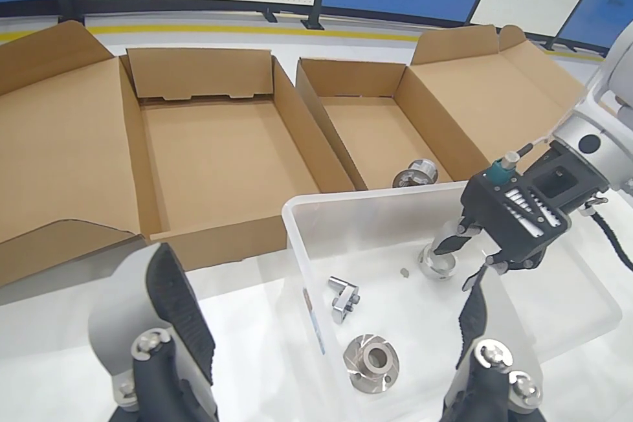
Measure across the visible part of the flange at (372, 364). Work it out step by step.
True span: about 5.7 cm
Edge pixels: (363, 335), (382, 392)
Span in pixels = sqrt((382 - 363)^2 + (392 - 335)^2) = 60 px
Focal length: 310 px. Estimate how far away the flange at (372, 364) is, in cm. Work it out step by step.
Depth = focal length * true span / span in pixels = 310 * 5.7 / 60 = 29.4 cm
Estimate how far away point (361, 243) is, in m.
0.381
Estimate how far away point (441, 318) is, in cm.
35.8
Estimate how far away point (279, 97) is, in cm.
48.5
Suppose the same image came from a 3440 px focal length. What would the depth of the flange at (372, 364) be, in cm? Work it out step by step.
Depth = focal length * true span / span in pixels = 3440 * 5.7 / 60 = 326.8 cm
